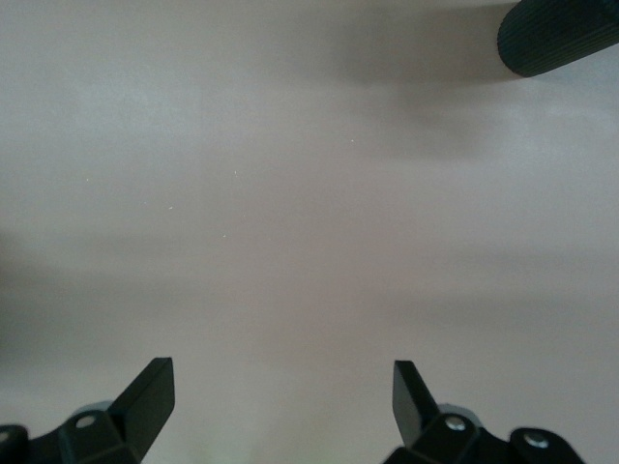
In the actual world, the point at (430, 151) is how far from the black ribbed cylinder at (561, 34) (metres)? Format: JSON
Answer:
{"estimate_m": 0.199}
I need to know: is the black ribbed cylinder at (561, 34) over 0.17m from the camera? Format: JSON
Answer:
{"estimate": true}
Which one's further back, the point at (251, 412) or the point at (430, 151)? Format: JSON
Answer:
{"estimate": "point at (251, 412)"}
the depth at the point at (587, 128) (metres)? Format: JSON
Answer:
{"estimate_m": 0.509}
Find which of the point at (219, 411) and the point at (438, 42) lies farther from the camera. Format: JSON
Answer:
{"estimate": "point at (219, 411)"}
